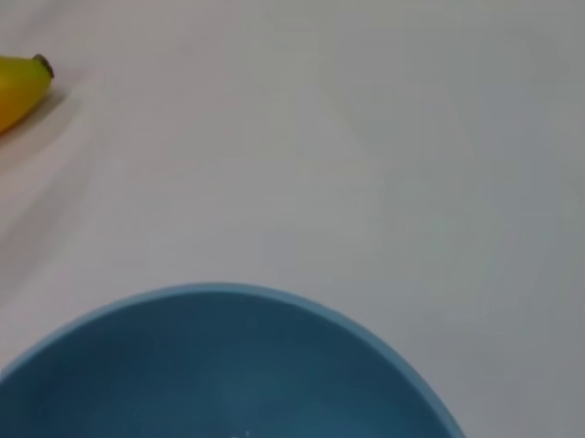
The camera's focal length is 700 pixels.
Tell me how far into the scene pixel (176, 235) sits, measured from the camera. Pixel (176, 235) sits about 27.4 cm away.
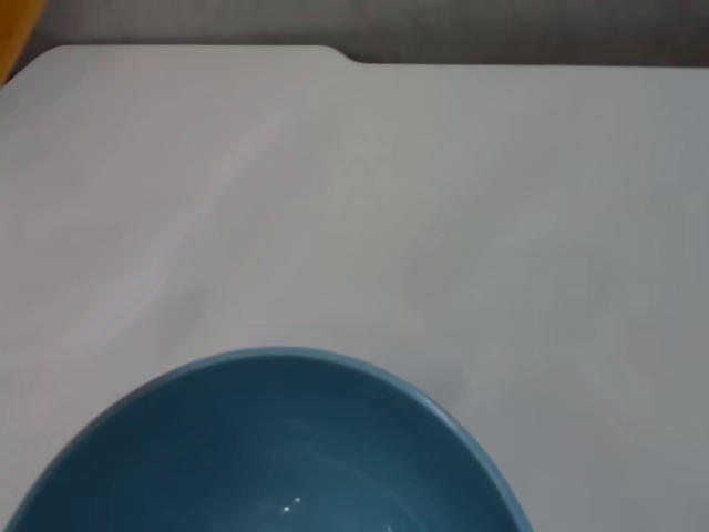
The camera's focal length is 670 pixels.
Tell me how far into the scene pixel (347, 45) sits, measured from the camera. Pixel (347, 45) sits about 54.1 cm away.
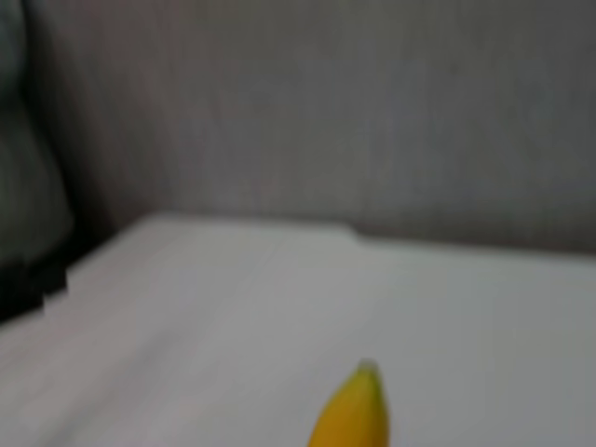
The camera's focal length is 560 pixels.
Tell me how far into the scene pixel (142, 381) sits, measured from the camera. Pixel (142, 381) sits about 48.7 cm away.
